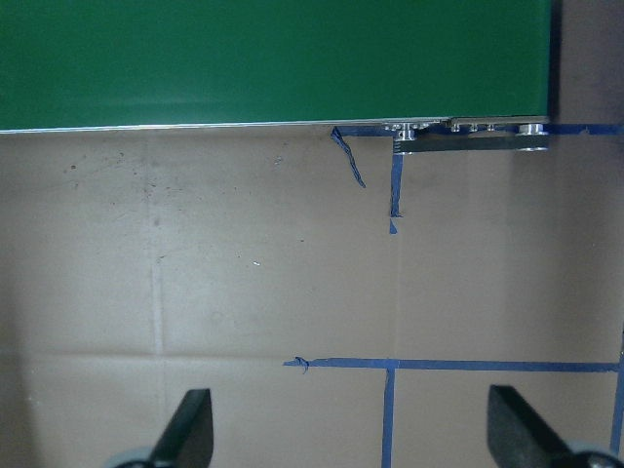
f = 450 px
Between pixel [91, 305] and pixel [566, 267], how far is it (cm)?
49.1
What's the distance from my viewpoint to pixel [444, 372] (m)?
0.473
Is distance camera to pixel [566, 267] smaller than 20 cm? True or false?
false
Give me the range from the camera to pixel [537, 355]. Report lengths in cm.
46.6
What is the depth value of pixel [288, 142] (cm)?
44.4
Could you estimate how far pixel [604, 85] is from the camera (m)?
0.423
